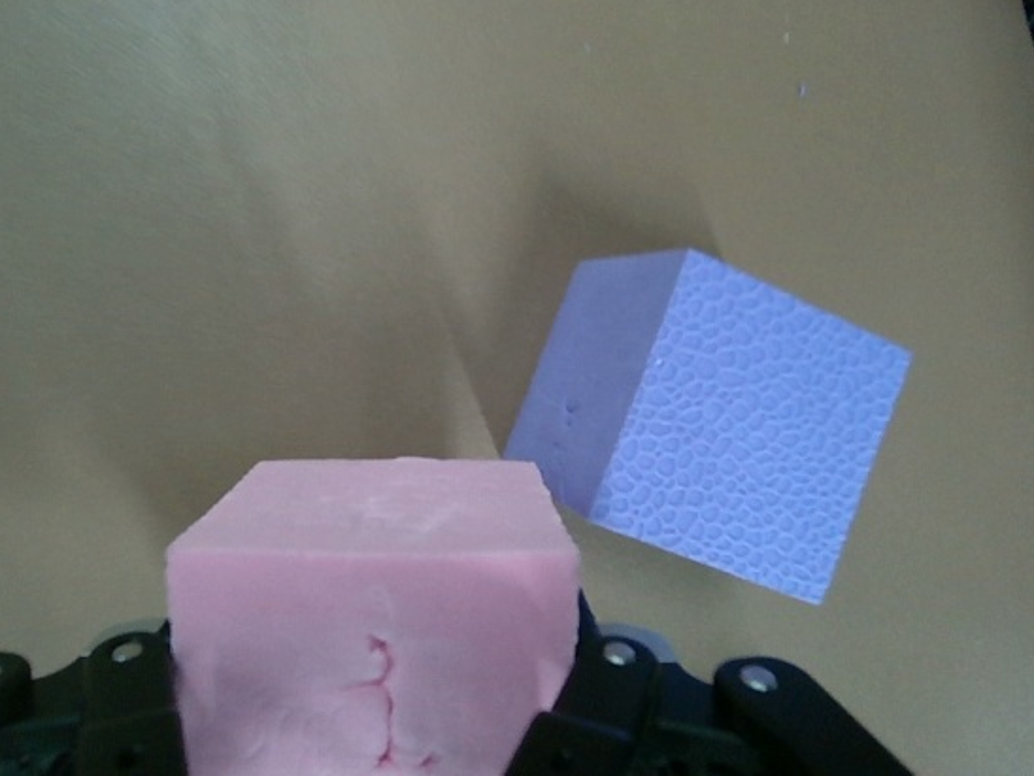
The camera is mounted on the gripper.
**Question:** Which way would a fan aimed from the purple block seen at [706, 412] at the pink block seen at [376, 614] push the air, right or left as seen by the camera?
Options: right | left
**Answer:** left

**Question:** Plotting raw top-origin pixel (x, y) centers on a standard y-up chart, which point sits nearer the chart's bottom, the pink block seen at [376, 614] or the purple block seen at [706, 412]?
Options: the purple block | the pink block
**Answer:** the purple block

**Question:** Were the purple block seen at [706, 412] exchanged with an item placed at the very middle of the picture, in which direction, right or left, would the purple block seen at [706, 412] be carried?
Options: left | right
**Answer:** left

